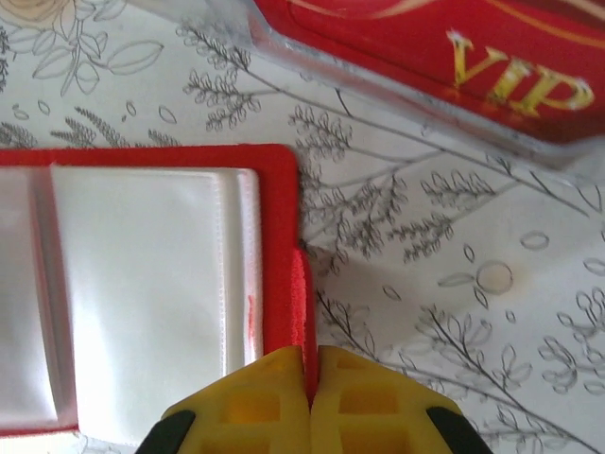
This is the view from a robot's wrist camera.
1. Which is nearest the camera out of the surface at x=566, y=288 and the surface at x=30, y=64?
The nearer one is the surface at x=566, y=288.
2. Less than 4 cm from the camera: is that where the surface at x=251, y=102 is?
no
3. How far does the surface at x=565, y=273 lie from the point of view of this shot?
I'd say 9.5 cm.
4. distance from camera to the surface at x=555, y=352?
That's 9.9 cm.
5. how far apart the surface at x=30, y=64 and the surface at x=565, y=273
It comes to 17.6 cm.
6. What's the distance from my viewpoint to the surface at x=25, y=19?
Its depth is about 12.1 cm.
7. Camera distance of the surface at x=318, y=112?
That's 10.3 cm.
